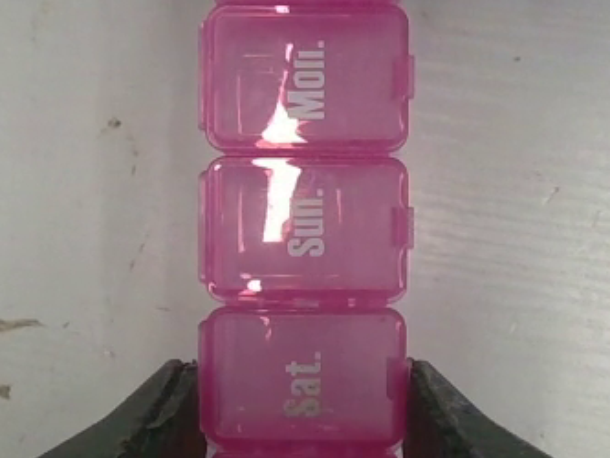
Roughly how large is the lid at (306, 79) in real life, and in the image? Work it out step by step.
Physical size: about 4.0 cm
Opposite edges: (202, 79), (413, 79)
Size in the image = 413 - 202 = 211 px
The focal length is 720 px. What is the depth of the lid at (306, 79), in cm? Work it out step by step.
Depth = focal length * physical size / size in the image = 720 * 4.0 / 211 = 13.6 cm
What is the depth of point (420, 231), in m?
0.17
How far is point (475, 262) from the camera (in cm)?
16.9
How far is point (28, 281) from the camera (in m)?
0.18
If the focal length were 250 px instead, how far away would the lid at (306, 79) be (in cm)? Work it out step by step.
Depth = focal length * physical size / size in the image = 250 * 4.0 / 211 = 4.7 cm
